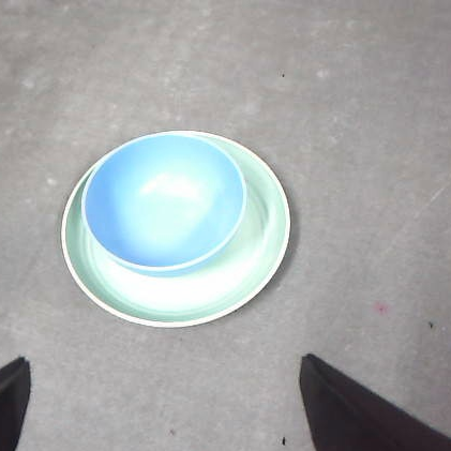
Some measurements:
Which direction, right or left, takes the gripper farther from the green plate seen at column 195, row 297?
left
Does a 24 inches forward stroke of the gripper leave the fingertips short of the green plate seen at column 195, row 297? Write 1 for yes and 0 for no.
0
In camera terms, the target is the green plate seen at column 195, row 297: what left/right, up/down and forward/back move should the blue bowl seen at column 164, row 197 make to get there?
1 inch to the right; 4 inches down; 2 inches back
